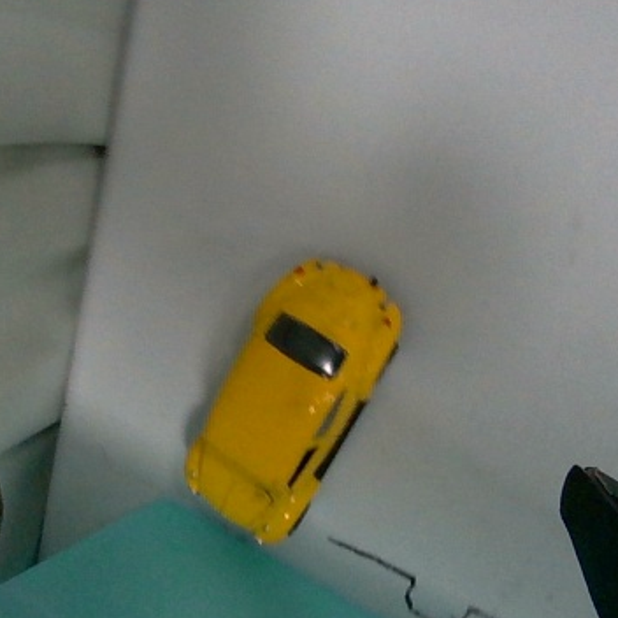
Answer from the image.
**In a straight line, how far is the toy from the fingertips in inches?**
I estimate 4.5 inches.

